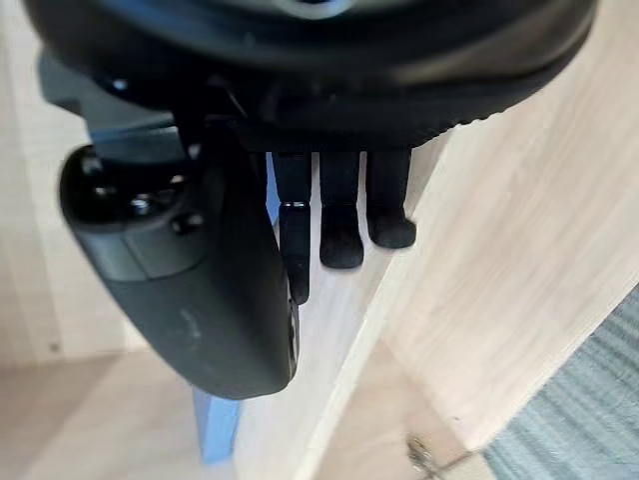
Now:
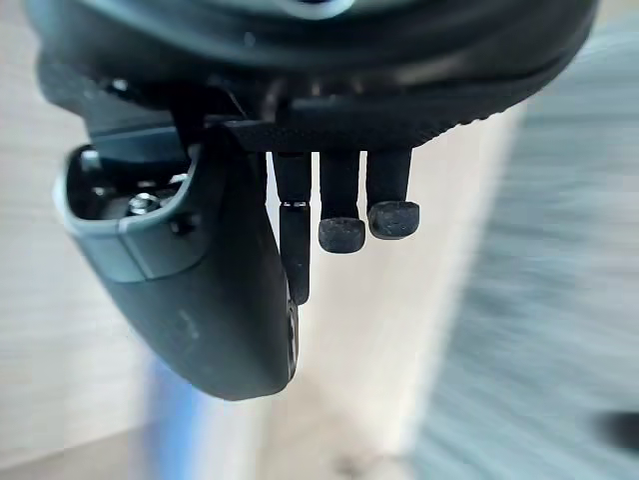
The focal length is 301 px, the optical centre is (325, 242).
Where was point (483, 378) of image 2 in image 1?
[623, 397]
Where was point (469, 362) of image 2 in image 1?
[608, 370]
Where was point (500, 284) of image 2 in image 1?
out of view
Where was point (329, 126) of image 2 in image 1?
on the gripper
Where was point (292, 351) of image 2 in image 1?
on the gripper
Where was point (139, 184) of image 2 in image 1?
on the gripper
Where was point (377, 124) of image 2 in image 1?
on the gripper
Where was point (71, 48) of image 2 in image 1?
on the gripper
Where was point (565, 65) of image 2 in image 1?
on the gripper
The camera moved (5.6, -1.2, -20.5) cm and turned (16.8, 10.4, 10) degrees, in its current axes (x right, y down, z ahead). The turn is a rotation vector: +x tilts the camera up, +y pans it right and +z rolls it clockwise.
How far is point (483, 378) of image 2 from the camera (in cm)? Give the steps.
Match in image 1: (623, 397)
Lens distortion: too large to triangulate
Depth ≈ 60.8 cm
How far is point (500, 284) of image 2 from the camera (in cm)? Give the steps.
Match in image 1: out of view, so can't triangulate
Depth ≈ 58.8 cm
